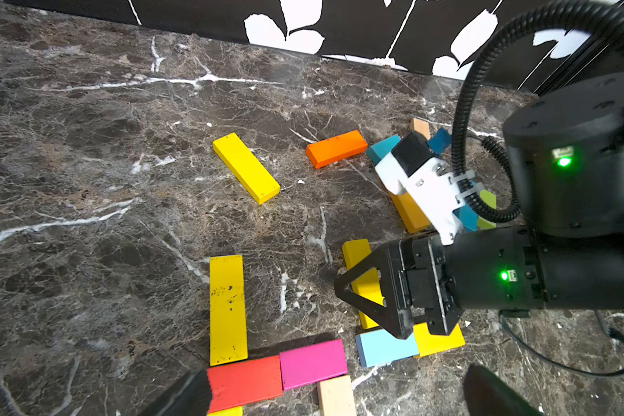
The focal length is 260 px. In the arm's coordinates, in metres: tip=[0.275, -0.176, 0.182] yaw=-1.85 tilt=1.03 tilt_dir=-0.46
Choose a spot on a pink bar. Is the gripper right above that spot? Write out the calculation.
Pink bar: at (312, 364)
Going straight down, the gripper lands at: (281, 388)
Offset right in the image ≈ 0.026 m
Offset up in the image ≈ 0.018 m
Image right, in the arm's axes = (cos(yaw), sin(yaw)) = (cos(-1.85), sin(-1.85)) = (-0.276, -0.961)
Image up, in the arm's axes = (-sin(yaw), cos(yaw)) = (0.961, -0.276)
Move = offset right · image right + offset up · image up = 0.026 · (-0.276, -0.961) + 0.018 · (0.961, -0.276) = (0.010, -0.030) m
Target = tip + move = (0.275, -0.176) + (0.010, -0.030) = (0.285, -0.206) m
Length of the move = √(0.010² + (-0.030)²) = 0.032 m
Lined up (within 0.02 m)? 0.032 ≥ 0.02, so no
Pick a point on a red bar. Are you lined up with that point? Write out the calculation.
Red bar: at (247, 381)
Going straight down, the gripper lands at: (281, 388)
Offset right in the image ≈ -0.027 m
Offset up in the image ≈ 0.005 m
Image right, in the arm's axes = (cos(yaw), sin(yaw)) = (cos(-1.85), sin(-1.85)) = (-0.276, -0.961)
Image up, in the arm's axes = (-sin(yaw), cos(yaw)) = (0.961, -0.276)
Move = offset right · image right + offset up · image up = -0.027 · (-0.276, -0.961) + 0.005 · (0.961, -0.276) = (0.012, 0.025) m
Target = tip + move = (0.275, -0.176) + (0.012, 0.025) = (0.287, -0.151) m
Length of the move = √(0.012² + 0.025²) = 0.028 m
Lined up (within 0.02 m)? 0.028 ≥ 0.02, so no
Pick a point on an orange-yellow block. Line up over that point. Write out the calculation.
Orange-yellow block: at (328, 151)
Going straight down, the gripper lands at: (281, 388)
Offset right in the image ≈ 0.038 m
Offset up in the image ≈ 0.263 m
Image right, in the arm's axes = (cos(yaw), sin(yaw)) = (cos(-1.85), sin(-1.85)) = (-0.276, -0.961)
Image up, in the arm's axes = (-sin(yaw), cos(yaw)) = (0.961, -0.276)
Move = offset right · image right + offset up · image up = 0.038 · (-0.276, -0.961) + 0.263 · (0.961, -0.276) = (0.242, -0.109) m
Target = tip + move = (0.275, -0.176) + (0.242, -0.109) = (0.517, -0.285) m
Length of the move = √(0.242² + (-0.109)²) = 0.265 m
Already lined up (within 0.02 m)? 0.265 ≥ 0.02, so no
